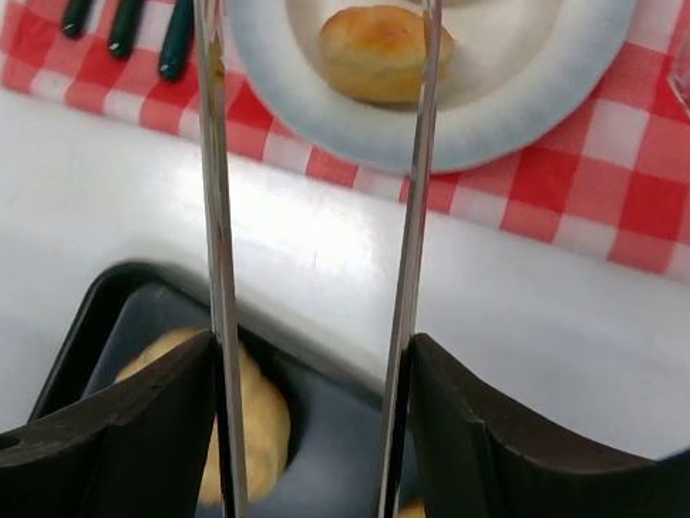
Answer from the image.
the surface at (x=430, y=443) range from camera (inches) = 4.5
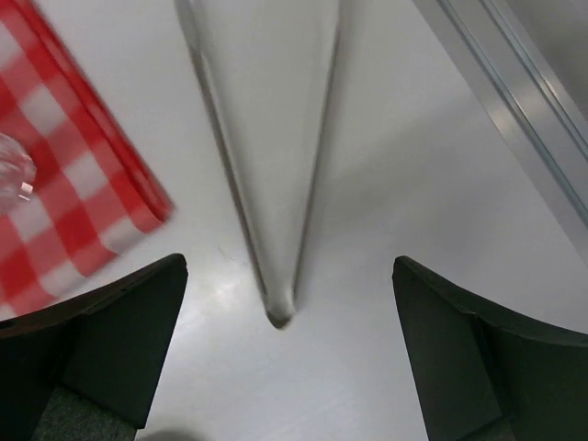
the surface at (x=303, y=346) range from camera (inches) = 10.9
